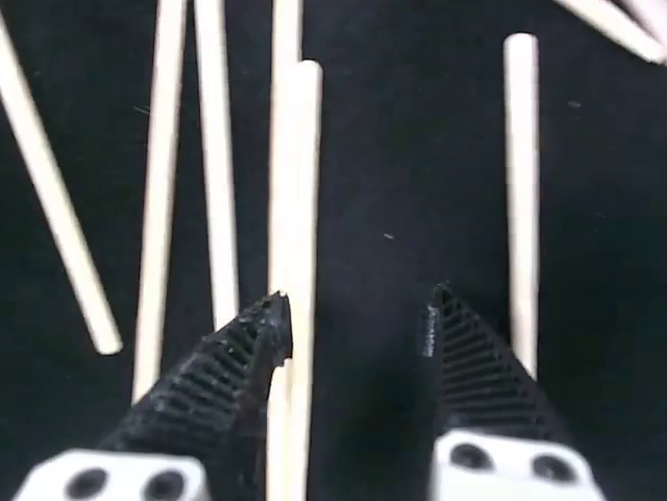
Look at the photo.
The point at (379, 314) lies at roughly 0.14 m from the camera.
The point at (540, 457) lies at roughly 0.08 m from the camera.
The point at (482, 221) lies at roughly 0.14 m from the camera.
The point at (138, 482) lies at roughly 0.07 m from the camera.
The point at (350, 349) lies at roughly 0.14 m from the camera.
